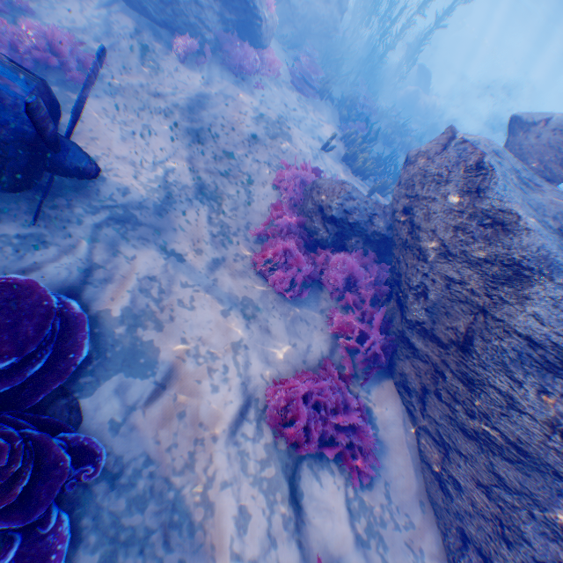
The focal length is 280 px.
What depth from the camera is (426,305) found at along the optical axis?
479cm

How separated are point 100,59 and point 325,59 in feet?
46.7

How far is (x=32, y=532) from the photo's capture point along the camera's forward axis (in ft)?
7.70

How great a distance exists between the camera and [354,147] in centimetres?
1054

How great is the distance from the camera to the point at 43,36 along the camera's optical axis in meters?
5.59

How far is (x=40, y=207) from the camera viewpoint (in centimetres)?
401

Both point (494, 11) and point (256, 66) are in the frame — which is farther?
point (494, 11)

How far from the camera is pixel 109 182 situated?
16.7ft

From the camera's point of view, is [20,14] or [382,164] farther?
[382,164]

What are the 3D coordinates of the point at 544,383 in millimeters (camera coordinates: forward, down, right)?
(3434, 1239, 3214)

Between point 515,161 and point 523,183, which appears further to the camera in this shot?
point 515,161

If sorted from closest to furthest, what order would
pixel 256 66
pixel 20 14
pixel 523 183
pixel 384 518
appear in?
pixel 384 518
pixel 523 183
pixel 20 14
pixel 256 66

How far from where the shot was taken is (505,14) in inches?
1784

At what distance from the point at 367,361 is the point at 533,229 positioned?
3.14 metres

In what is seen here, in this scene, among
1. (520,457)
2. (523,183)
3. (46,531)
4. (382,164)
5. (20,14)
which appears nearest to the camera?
(46,531)

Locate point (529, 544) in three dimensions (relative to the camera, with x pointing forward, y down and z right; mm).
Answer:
(3506, 3281, 3084)

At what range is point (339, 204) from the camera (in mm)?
5809

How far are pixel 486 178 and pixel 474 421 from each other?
3.63 metres

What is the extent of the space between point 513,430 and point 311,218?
4846 millimetres

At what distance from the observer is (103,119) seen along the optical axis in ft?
19.0

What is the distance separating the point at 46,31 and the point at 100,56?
117 inches

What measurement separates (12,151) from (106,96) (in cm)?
373

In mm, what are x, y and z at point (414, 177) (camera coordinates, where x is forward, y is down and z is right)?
(5516, -2043, 2611)
